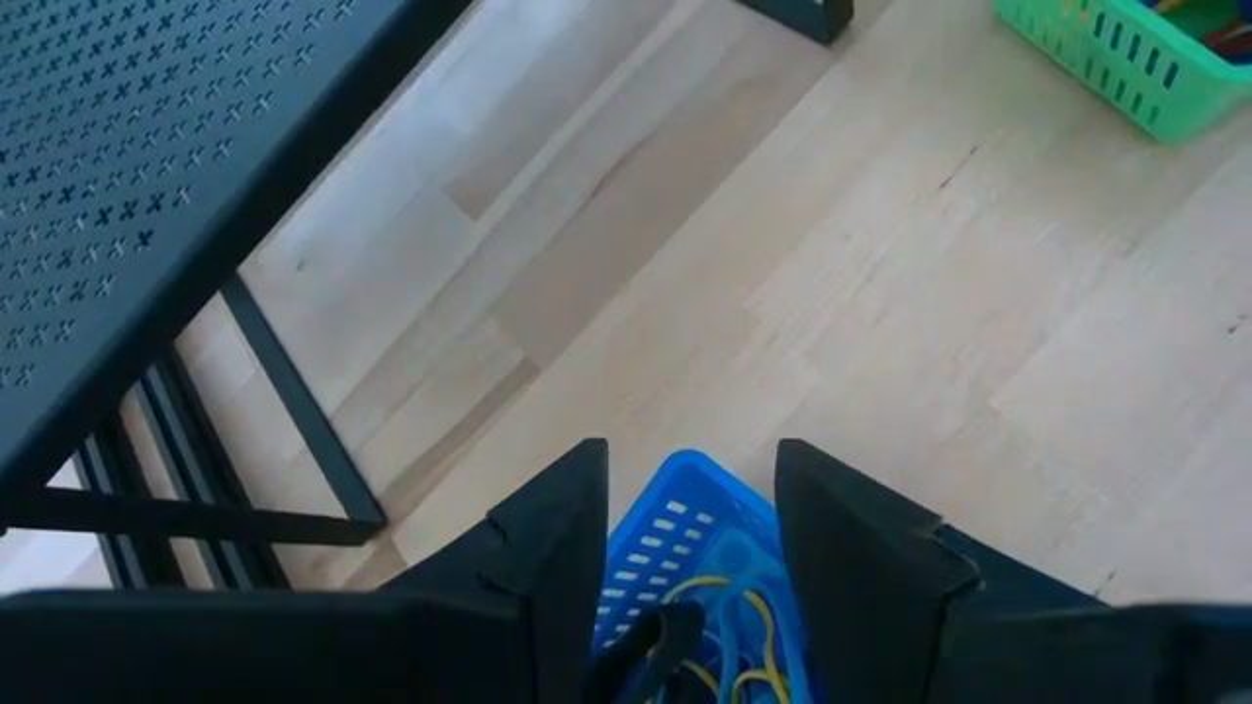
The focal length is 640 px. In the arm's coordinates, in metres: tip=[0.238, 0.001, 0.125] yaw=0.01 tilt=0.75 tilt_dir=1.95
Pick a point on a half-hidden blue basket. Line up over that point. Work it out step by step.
Half-hidden blue basket: pixel (697, 528)
Where the gripper would land: (759, 512)
Gap right in the image ≈ -0.028 m
Gap up in the image ≈ -0.001 m
Image right, in the arm's axes = (cos(yaw), sin(yaw)) = (cos(0.01), sin(0.01)) = (1.000, 0.010)
Image up, in the arm's axes = (-sin(yaw), cos(yaw)) = (-0.010, 1.000)
Move = gap right × image right + gap up × image up = -0.028 × (1.000, 0.010) + (-0.001) × (-0.010, 1.000) = (-0.028, -0.001) m
Goal = tip + move = (0.238, 0.001) + (-0.028, -0.001) = (0.210, 0.000) m
Length of the move = √((-0.028)² + (-0.001)²) = 0.028 m
Lined up to begin with (within 0.02 m)? 0.028 ≥ 0.02, so no
